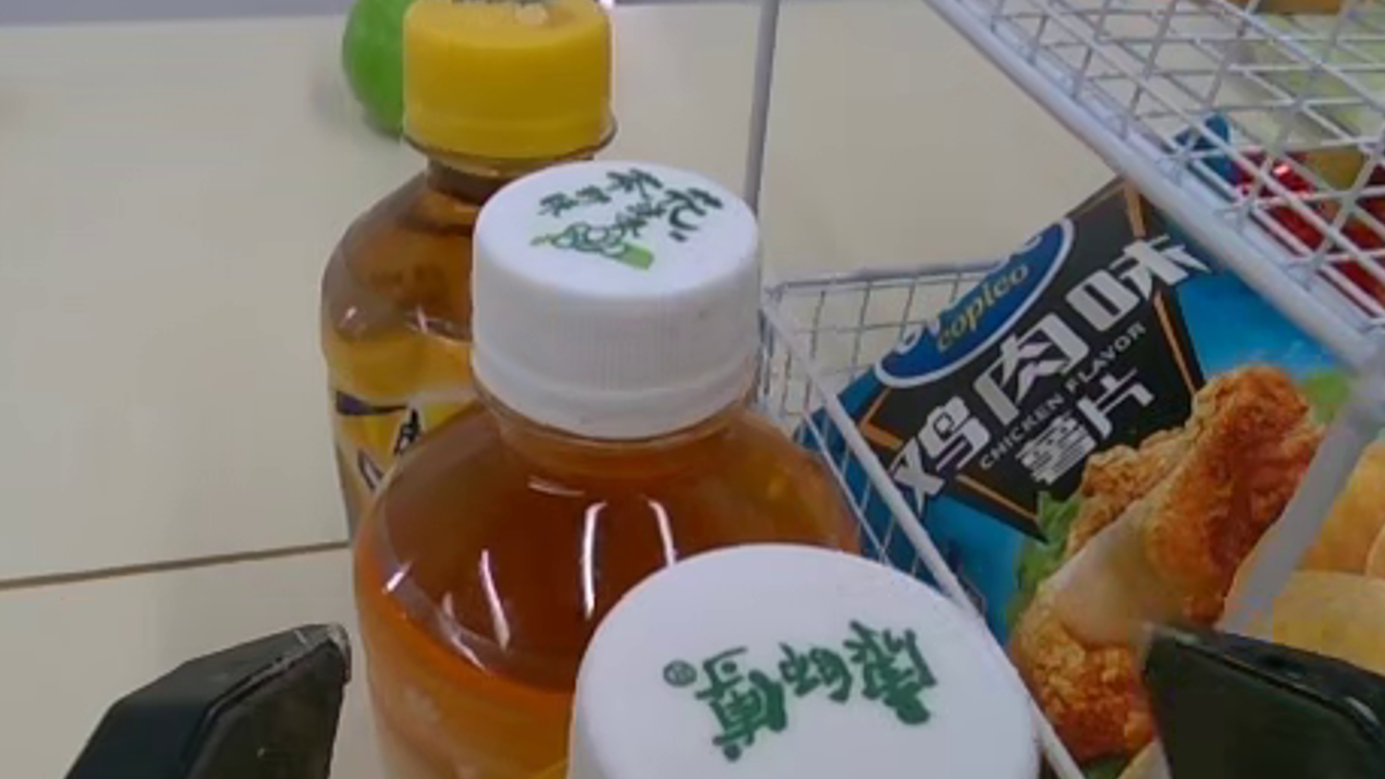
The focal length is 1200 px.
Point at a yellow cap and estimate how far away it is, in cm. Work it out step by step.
Location: (504, 50)
Opposite edges: (404, 69), (610, 69)
Span in the image = 610 - 404 = 206 px
True span ≈ 2.9 cm
Distance from the camera = focal length * true span / span in the image = 1200 * 2.9 / 206 = 16.9 cm
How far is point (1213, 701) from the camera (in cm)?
9.0
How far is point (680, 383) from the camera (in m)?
0.12
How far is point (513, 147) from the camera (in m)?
0.17
